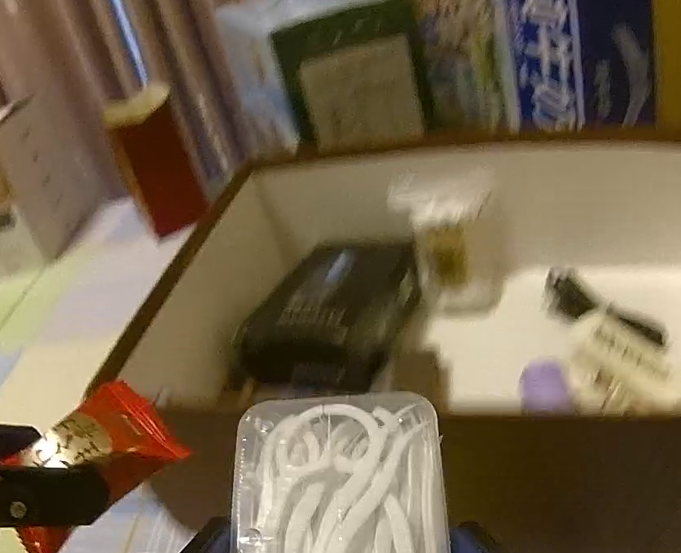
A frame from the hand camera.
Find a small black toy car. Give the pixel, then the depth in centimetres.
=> I can't tell, because I don't see any small black toy car.
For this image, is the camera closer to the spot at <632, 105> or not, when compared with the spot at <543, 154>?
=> No.
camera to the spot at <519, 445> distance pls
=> 21.3 centimeters.
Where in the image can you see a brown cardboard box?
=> <630, 476>
